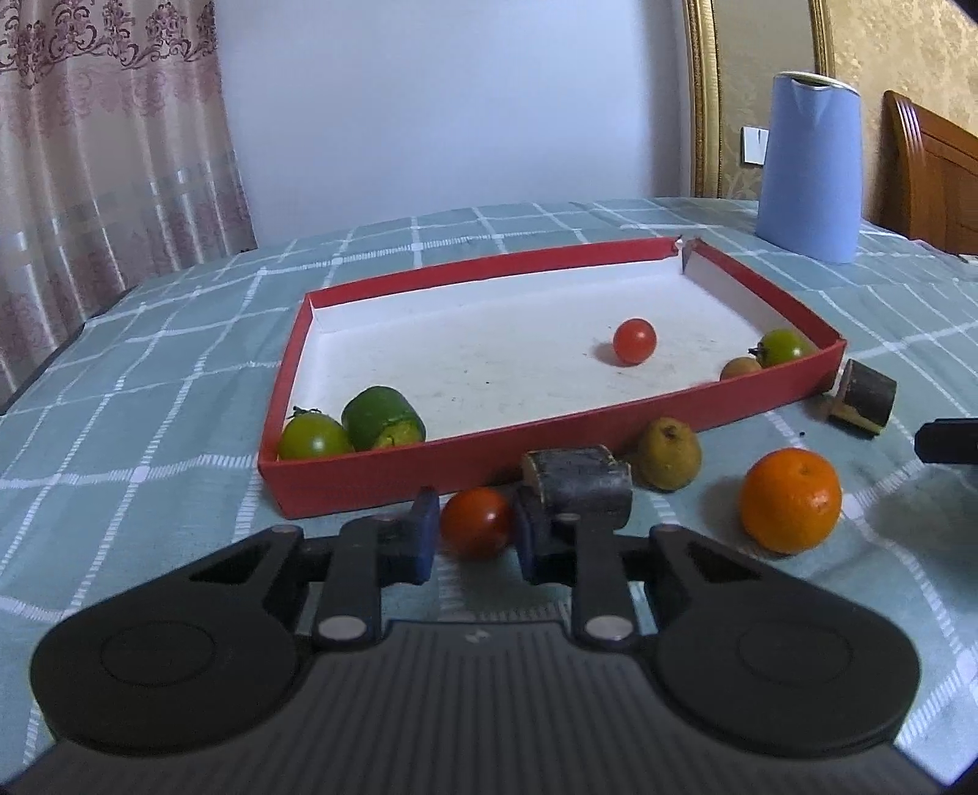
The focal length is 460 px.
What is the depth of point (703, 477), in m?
0.180
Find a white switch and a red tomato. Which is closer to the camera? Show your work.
White switch: at (752, 136), depth ≈ 78.9 cm
Red tomato: at (636, 337), depth ≈ 24.4 cm
Compare the depths: 24.4 < 78.9
Closer to the camera: red tomato
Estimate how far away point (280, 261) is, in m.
0.510
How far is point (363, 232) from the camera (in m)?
0.585
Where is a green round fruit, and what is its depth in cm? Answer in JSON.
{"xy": [310, 434], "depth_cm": 17.8}
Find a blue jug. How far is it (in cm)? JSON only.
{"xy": [810, 211], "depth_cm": 39.8}
